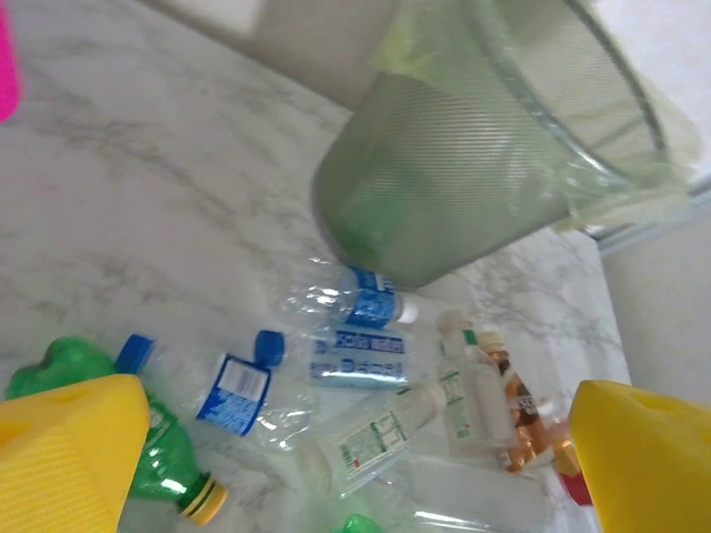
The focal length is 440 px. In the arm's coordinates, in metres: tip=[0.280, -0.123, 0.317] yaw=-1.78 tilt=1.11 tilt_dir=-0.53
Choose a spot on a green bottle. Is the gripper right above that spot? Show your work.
Green bottle: at (169, 476)
Spot straight below the gripper: (149, 461)
Gap right in the picture ≈ 0.015 m
Gap up in the picture ≈ -0.009 m
Picture right, in the arm's axes = (cos(yaw), sin(yaw)) = (cos(-1.78), sin(-1.78)) = (-0.208, -0.978)
Picture up, in the arm's axes = (-sin(yaw), cos(yaw)) = (0.978, -0.208)
Move = gap right · picture right + gap up · picture up = 0.015 · (-0.208, -0.978) + (-0.009) · (0.978, -0.208) = (-0.012, -0.013) m
New position = tip + move = (0.280, -0.123) + (-0.012, -0.013) = (0.268, -0.136) m
Length of the move = √((-0.012)² + (-0.013)²) = 0.018 m
Lined up (within 0.02 m)? 0.018 < 0.02, so yes
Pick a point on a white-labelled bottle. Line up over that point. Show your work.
White-labelled bottle: at (359, 443)
Spot straight below the gripper: (149, 461)
Gap right in the picture ≈ 0.159 m
Gap up in the picture ≈ 0.022 m
Picture right, in the arm's axes = (cos(yaw), sin(yaw)) = (cos(-1.78), sin(-1.78)) = (-0.208, -0.978)
Picture up, in the arm's axes = (-sin(yaw), cos(yaw)) = (0.978, -0.208)
Move = gap right · picture right + gap up · picture up = 0.159 · (-0.208, -0.978) + 0.022 · (0.978, -0.208) = (-0.012, -0.160) m
New position = tip + move = (0.280, -0.123) + (-0.012, -0.160) = (0.268, -0.283) m
Length of the move = √((-0.012)² + (-0.160)²) = 0.160 m
Lined up to begin with (within 0.02 m)? 0.160 ≥ 0.02, so no
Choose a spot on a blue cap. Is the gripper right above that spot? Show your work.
Blue cap: at (270, 343)
Spot straight below the gripper: (149, 461)
Gap right in the picture ≈ 0.079 m
Gap up in the picture ≈ 0.100 m
Picture right, in the arm's axes = (cos(yaw), sin(yaw)) = (cos(-1.78), sin(-1.78)) = (-0.208, -0.978)
Picture up, in the arm's axes = (-sin(yaw), cos(yaw)) = (0.978, -0.208)
Move = gap right · picture right + gap up · picture up = 0.079 · (-0.208, -0.978) + 0.100 · (0.978, -0.208) = (0.081, -0.098) m
New position = tip + move = (0.280, -0.123) + (0.081, -0.098) = (0.361, -0.221) m
Length of the move = √(0.081² + (-0.098)²) = 0.127 m
Lined up (within 0.02 m)? 0.127 ≥ 0.02, so no
